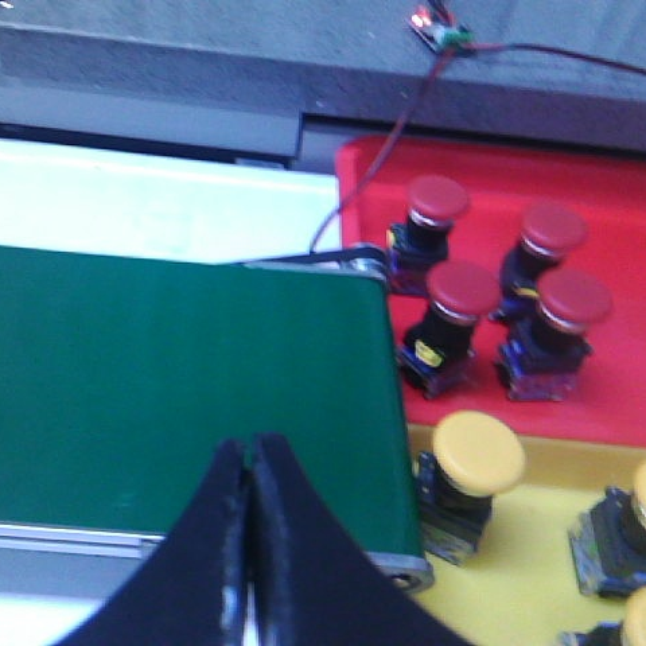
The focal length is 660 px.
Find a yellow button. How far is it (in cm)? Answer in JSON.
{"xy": [477, 450], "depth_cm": 27.8}
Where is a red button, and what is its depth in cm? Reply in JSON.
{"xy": [462, 285], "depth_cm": 34.2}
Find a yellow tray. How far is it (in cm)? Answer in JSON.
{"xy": [513, 595], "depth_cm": 31.5}
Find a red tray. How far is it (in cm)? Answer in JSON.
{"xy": [626, 403], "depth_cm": 39.7}
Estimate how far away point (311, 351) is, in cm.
31.7
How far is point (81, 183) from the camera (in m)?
0.502
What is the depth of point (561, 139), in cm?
48.1
